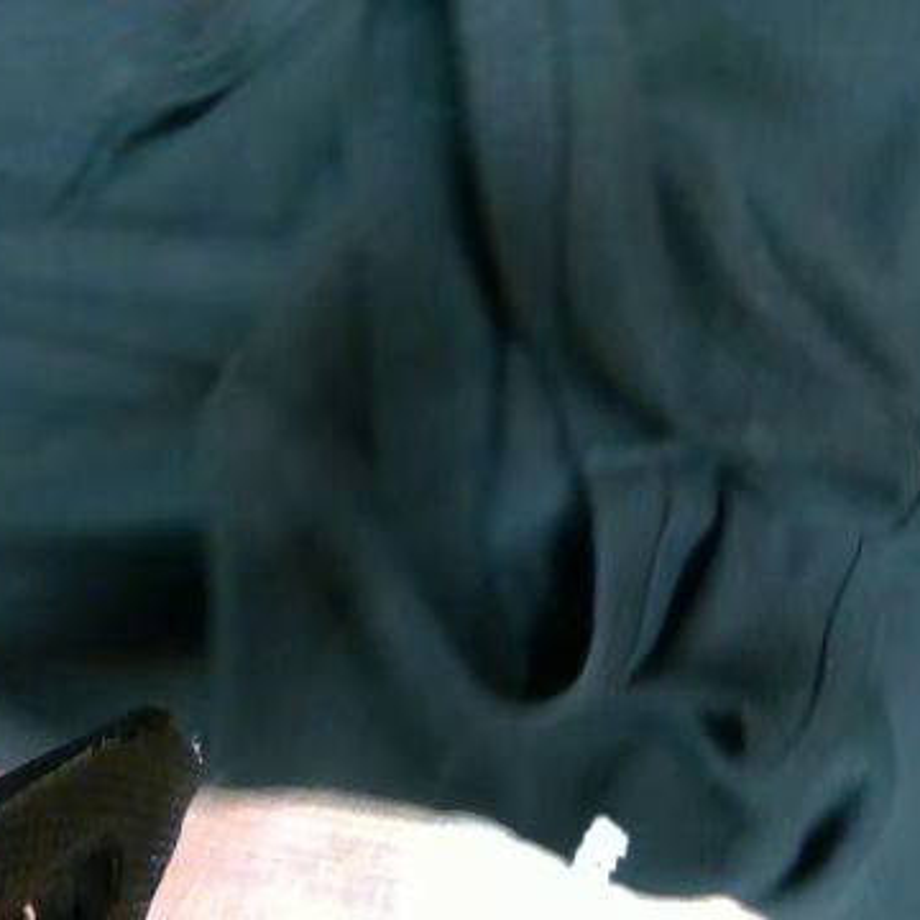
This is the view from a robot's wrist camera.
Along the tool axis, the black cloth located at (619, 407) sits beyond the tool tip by 0.103 metres.
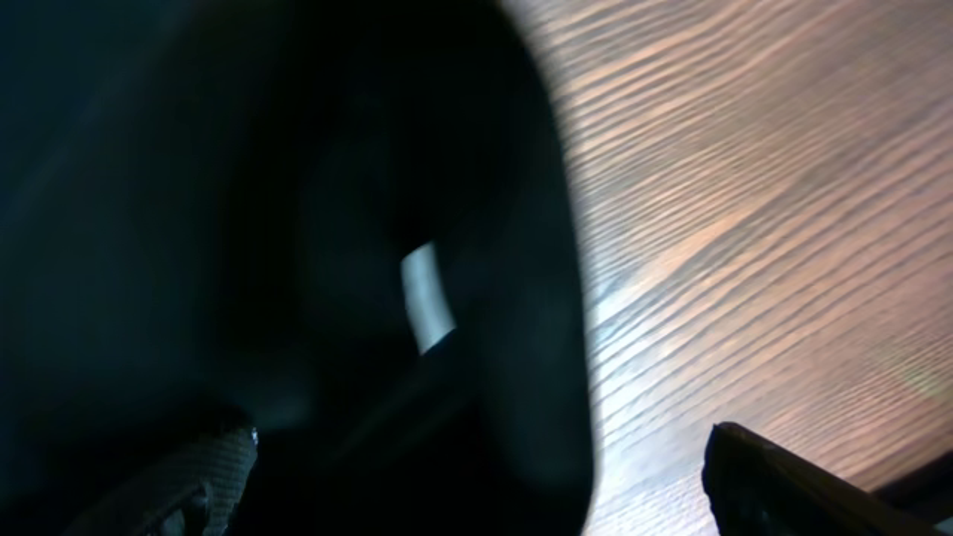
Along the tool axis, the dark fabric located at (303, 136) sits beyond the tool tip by 0.085 metres.
